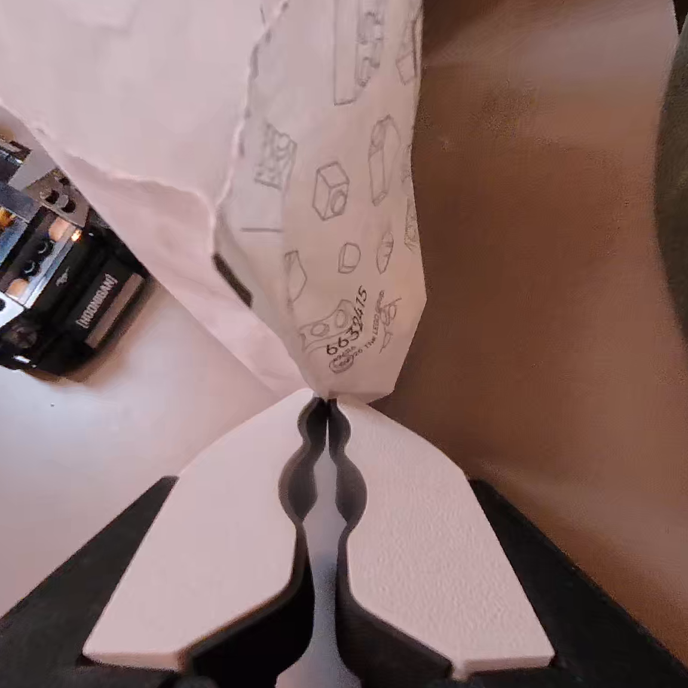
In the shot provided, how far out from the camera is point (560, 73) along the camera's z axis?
18.9cm

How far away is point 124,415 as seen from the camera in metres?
0.170

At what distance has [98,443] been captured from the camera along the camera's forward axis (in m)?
0.168

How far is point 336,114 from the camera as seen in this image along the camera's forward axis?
0.273ft

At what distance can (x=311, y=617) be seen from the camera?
0.239 feet

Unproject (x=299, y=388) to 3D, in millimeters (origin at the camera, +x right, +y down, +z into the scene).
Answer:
(-12, 13, 123)

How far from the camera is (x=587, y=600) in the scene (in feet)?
0.218

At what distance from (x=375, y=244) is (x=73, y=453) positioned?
138mm

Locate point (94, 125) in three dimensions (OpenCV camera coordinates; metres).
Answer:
(-0.036, -0.030, 0.076)

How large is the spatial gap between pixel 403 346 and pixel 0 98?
0.088m

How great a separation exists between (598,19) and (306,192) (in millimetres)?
167

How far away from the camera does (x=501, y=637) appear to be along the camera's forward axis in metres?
0.060

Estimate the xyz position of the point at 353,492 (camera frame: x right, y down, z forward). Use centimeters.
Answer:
(0.2, 3.1, 9.3)

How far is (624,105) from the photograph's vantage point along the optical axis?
179mm

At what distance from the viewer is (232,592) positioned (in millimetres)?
65

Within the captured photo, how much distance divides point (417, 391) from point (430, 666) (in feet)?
0.332
